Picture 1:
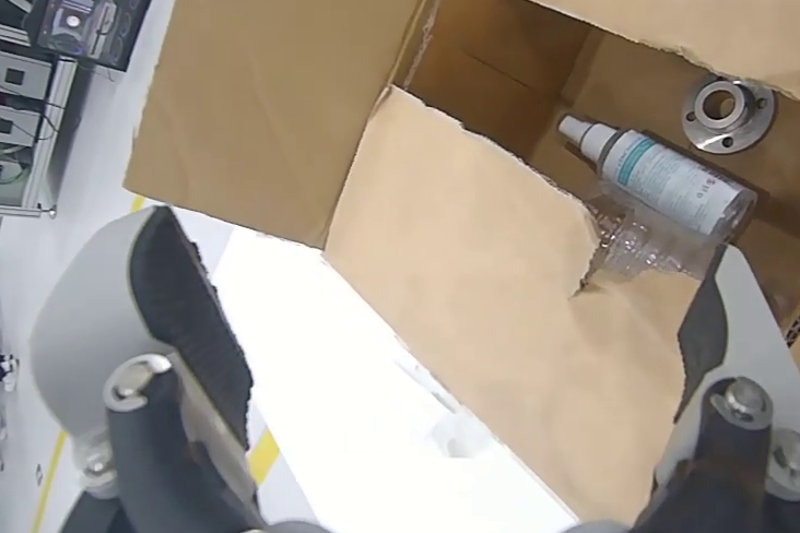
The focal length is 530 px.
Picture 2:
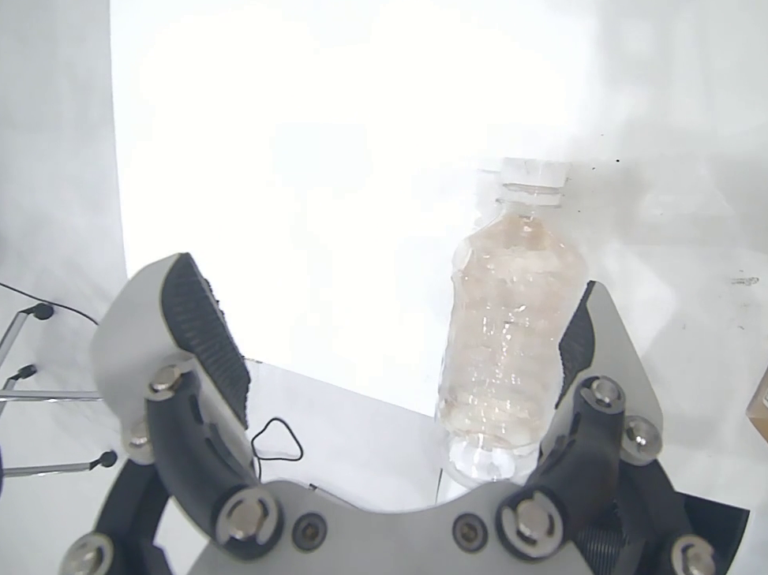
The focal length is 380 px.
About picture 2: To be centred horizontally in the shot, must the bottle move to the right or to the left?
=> left
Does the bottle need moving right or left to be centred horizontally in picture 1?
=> left
